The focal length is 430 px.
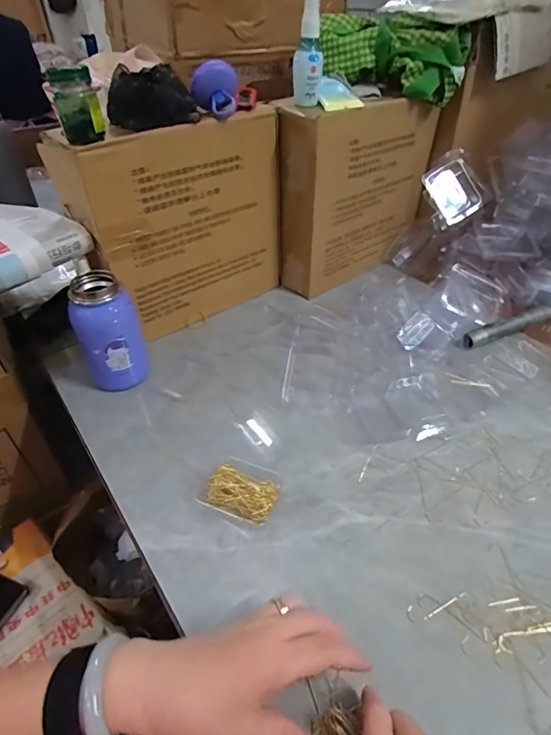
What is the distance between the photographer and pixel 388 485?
0.457 meters

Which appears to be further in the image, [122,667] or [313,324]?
[313,324]

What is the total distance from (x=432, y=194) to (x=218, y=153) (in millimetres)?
379

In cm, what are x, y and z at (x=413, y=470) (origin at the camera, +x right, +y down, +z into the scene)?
(15.2, 11.3, 47.3)

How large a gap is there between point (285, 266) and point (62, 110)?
1.249 feet

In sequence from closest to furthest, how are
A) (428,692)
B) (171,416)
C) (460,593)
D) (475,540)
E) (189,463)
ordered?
(428,692) → (460,593) → (475,540) → (189,463) → (171,416)

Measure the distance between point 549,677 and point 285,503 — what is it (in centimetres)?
24.9

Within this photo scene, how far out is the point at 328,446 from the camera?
1.627ft

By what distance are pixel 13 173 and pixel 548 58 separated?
3.364ft

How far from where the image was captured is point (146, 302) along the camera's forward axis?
0.609 m

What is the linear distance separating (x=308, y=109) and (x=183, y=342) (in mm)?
377

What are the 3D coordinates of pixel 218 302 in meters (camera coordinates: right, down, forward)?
(-0.093, -0.106, 0.698)

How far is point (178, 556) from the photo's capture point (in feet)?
1.308

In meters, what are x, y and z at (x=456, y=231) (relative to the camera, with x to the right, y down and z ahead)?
(0.307, -0.230, 0.728)

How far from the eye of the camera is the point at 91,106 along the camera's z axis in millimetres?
456

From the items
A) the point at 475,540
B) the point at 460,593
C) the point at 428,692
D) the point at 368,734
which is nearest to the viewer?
the point at 368,734

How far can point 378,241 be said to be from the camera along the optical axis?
2.590ft

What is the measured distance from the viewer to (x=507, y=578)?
1.259ft

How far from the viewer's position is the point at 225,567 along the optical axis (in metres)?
0.391

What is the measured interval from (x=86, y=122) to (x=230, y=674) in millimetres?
525

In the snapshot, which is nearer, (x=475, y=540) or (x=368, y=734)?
(x=368, y=734)

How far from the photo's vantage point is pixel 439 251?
0.747 meters

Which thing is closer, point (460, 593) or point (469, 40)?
point (460, 593)
